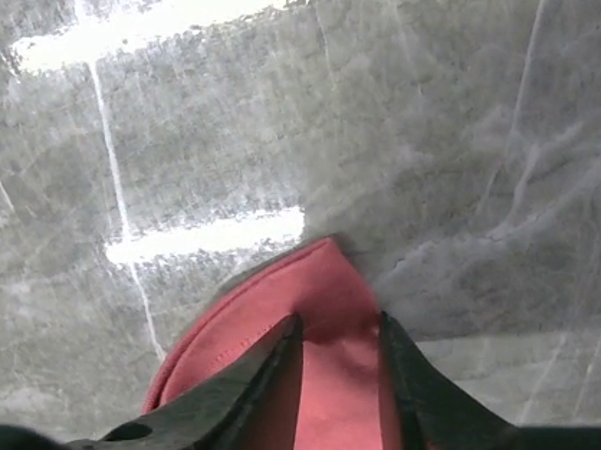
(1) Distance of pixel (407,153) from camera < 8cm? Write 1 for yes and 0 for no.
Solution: 0
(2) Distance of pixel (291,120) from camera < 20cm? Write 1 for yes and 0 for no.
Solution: 1
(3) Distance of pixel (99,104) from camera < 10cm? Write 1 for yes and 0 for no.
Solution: 0
